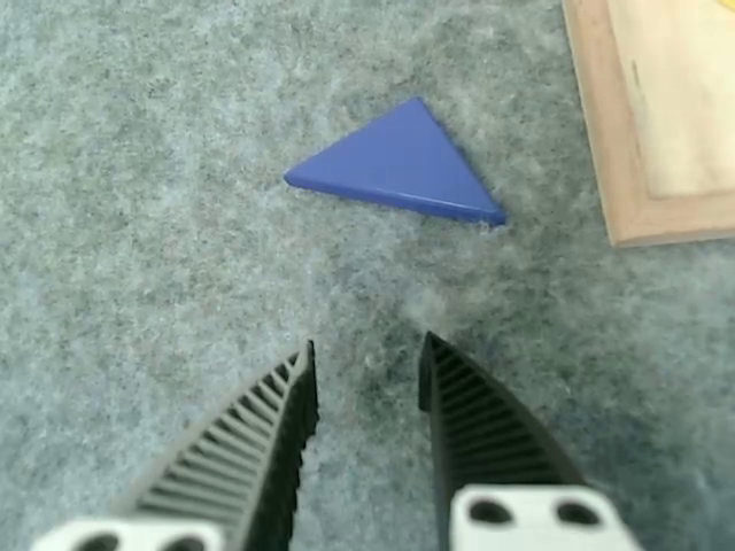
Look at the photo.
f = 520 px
**Would you say the spot at <100, 480> is behind the spot at <206, 95>, depth-wise, from the camera's view? (yes/no)**
No.

**Not the pixel distance, the real one: how far is the spot at <634, 398> from the dark blue triangle located at <396, 168> in centimetres?**
Roughly 9.3 cm.

**How far away does the spot at <677, 60> sit from the point where this was shot in centimetres?**
Roughly 15.3 cm.

